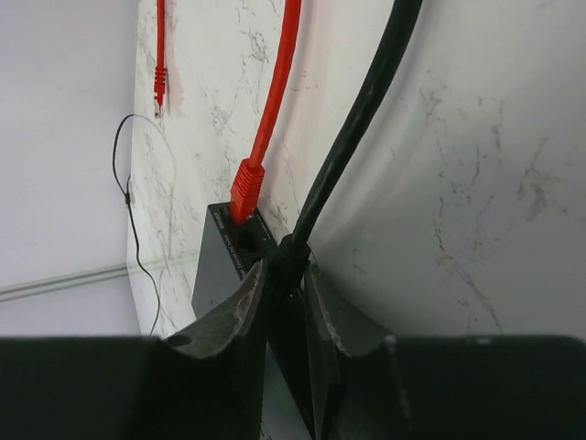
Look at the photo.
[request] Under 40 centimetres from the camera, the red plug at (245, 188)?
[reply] yes
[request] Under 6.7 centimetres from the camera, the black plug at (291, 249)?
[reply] no
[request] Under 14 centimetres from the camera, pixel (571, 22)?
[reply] yes
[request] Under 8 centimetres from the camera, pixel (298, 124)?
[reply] no
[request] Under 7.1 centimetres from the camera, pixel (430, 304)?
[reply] no
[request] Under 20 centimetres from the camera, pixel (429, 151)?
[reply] yes
